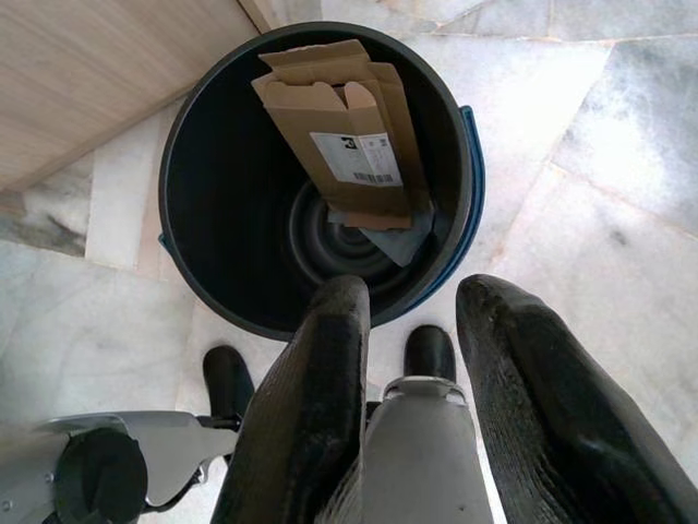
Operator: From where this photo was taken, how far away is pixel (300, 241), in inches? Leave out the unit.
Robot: 25.6
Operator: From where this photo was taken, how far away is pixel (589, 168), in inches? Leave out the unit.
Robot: 23.9
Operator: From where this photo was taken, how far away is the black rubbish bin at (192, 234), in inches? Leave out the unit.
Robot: 17.4
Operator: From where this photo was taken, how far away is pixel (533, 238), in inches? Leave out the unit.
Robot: 24.1
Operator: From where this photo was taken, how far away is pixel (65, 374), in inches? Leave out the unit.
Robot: 29.6
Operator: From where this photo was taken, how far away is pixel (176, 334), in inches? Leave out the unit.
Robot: 27.9
